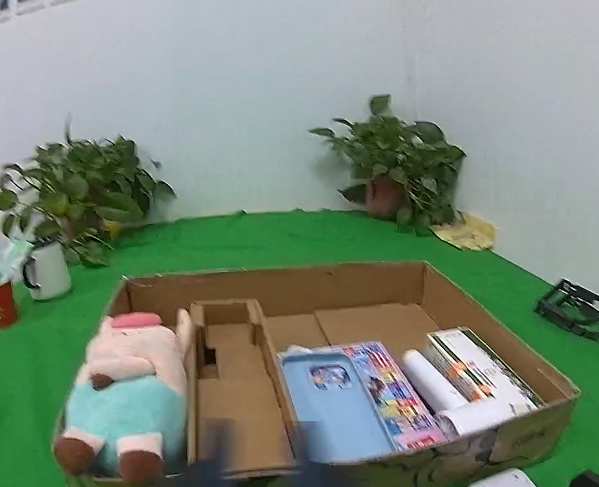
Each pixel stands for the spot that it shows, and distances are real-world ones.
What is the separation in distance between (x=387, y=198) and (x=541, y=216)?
0.49 meters

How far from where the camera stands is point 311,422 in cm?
29.1

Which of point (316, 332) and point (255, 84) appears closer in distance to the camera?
point (316, 332)

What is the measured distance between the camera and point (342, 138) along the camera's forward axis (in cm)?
124.7

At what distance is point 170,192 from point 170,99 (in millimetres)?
298

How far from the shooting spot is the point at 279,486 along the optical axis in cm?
20.7

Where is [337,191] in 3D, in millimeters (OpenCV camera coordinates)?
(128, -177, 1329)

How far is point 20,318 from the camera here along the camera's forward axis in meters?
0.56

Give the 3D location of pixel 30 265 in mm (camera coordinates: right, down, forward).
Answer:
(-482, 18, 597)

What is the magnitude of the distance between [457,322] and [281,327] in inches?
9.20

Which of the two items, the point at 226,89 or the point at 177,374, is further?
the point at 226,89

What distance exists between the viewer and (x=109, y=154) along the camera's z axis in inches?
38.15

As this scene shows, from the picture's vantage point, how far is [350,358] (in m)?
0.38

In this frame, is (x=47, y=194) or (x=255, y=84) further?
(x=255, y=84)

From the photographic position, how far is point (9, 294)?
533mm

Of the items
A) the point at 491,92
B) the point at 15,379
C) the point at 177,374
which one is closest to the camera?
the point at 177,374

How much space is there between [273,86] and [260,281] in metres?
0.86

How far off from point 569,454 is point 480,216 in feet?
2.65

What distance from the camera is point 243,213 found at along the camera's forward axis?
4.158 feet

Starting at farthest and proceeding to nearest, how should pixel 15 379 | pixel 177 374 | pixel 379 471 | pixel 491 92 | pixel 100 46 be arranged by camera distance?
pixel 100 46 → pixel 491 92 → pixel 15 379 → pixel 177 374 → pixel 379 471

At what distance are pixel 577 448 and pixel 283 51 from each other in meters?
1.23

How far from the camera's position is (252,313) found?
0.42 m

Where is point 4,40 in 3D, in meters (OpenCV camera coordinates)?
(-0.927, -0.750, 0.923)
